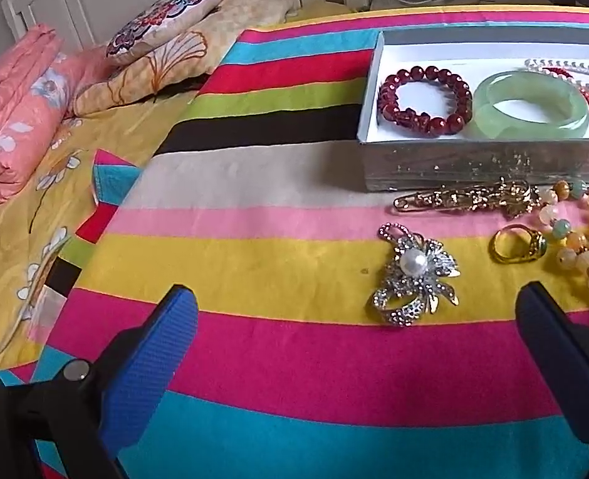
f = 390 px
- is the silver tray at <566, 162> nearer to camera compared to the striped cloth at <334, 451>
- Nope.
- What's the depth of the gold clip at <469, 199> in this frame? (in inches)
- That's 7.0 inches.
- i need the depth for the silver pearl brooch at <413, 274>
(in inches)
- Around 6.1 inches.
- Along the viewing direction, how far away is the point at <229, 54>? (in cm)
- Close to 40.8 centimeters.
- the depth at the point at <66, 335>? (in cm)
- Approximately 19.7 centimeters.
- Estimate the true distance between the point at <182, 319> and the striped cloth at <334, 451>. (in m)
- It's about 0.072 meters.
